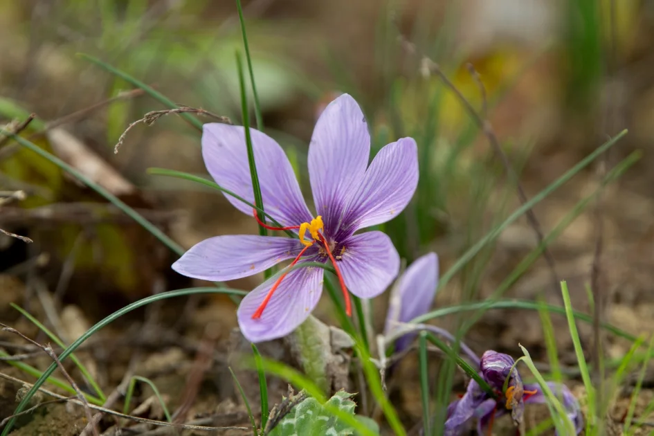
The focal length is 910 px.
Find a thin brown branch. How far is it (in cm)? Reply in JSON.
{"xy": [493, 143], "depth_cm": 31.7}
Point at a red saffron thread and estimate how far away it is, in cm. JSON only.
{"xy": [339, 276], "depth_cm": 24.8}
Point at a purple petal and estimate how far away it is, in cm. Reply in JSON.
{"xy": [338, 158], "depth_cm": 26.4}
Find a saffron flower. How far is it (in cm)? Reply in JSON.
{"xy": [318, 231], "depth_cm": 26.4}
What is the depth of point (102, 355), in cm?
32.9
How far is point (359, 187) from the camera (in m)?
0.264
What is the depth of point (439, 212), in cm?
38.3
